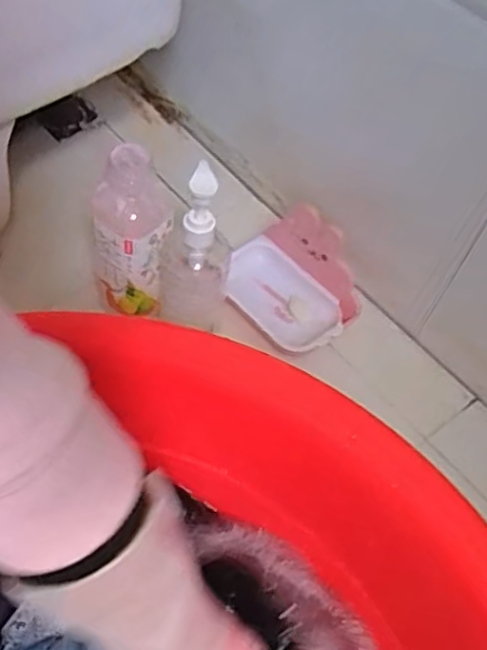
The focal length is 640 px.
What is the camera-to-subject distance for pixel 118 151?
0.53 m

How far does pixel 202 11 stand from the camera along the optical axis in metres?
0.71

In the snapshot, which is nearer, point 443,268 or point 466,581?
point 466,581

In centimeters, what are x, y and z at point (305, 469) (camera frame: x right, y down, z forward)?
(3.9, 9.2, 39.9)

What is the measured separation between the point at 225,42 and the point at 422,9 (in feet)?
0.90

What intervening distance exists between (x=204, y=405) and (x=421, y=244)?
33.3 cm

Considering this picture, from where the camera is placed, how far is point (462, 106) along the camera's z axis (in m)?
0.54

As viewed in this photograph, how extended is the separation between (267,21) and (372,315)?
30.5 cm

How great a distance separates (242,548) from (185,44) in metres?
0.57

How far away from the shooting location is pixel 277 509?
0.43 m

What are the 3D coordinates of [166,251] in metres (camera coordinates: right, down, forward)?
(-0.072, -0.066, 0.593)

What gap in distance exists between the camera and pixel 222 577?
41.2cm

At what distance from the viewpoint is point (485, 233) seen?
59.0cm

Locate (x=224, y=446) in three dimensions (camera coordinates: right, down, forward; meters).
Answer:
(-0.013, 0.083, 0.428)

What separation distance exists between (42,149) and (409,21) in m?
0.46

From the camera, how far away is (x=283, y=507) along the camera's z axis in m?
0.43

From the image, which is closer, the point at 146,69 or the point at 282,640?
the point at 282,640

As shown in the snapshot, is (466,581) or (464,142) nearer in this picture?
(466,581)

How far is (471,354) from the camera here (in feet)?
2.08

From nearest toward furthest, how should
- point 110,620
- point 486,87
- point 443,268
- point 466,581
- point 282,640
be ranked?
point 110,620
point 466,581
point 282,640
point 486,87
point 443,268

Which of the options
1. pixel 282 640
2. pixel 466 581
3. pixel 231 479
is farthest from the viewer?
pixel 231 479

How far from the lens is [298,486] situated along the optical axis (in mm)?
410

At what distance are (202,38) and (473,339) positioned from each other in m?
0.43
